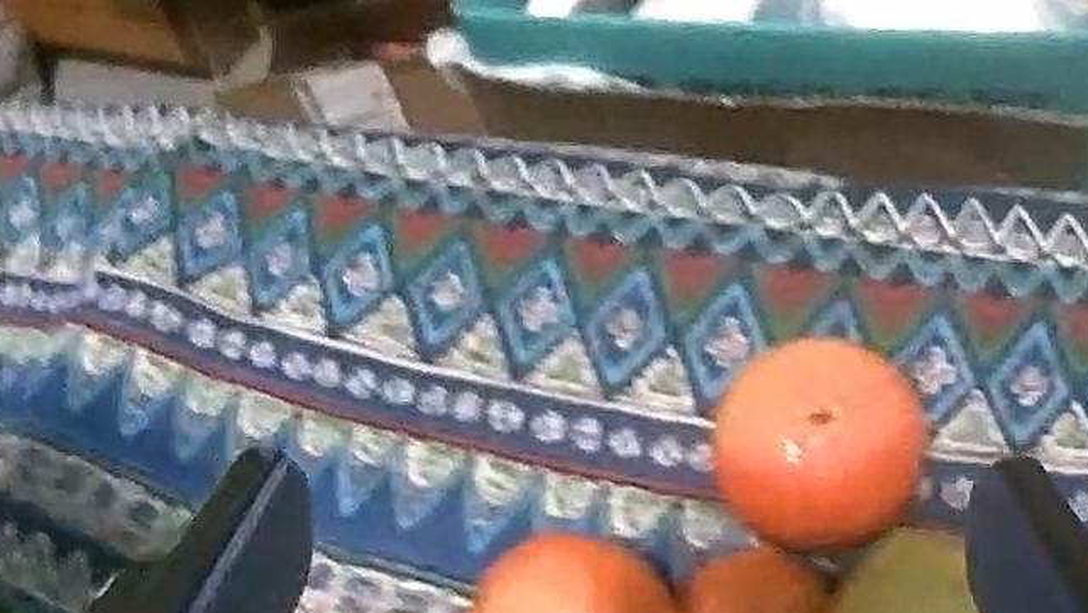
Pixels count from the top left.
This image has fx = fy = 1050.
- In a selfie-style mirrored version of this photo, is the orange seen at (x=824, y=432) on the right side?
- No.
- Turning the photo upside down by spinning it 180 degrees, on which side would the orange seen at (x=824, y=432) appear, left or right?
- Left.
